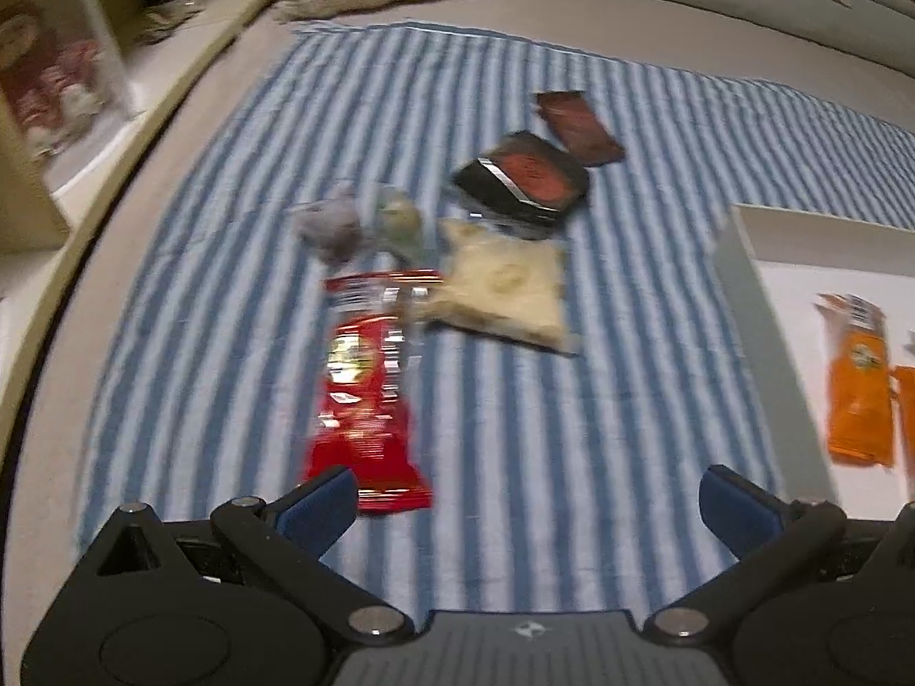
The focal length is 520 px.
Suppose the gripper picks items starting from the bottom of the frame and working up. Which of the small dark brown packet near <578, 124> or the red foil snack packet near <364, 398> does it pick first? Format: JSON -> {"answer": "the red foil snack packet"}
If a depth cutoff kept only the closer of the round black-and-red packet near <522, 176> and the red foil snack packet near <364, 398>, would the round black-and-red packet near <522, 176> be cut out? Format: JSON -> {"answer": "yes"}
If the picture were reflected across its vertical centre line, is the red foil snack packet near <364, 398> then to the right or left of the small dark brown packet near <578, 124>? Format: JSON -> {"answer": "right"}
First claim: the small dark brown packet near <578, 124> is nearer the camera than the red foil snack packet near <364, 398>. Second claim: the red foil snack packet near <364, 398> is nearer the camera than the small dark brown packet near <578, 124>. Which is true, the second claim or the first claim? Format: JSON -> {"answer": "the second claim"}
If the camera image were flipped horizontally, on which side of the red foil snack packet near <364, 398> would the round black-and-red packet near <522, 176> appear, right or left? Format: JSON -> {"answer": "left"}
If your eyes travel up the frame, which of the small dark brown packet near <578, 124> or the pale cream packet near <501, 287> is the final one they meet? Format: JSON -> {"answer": "the small dark brown packet"}
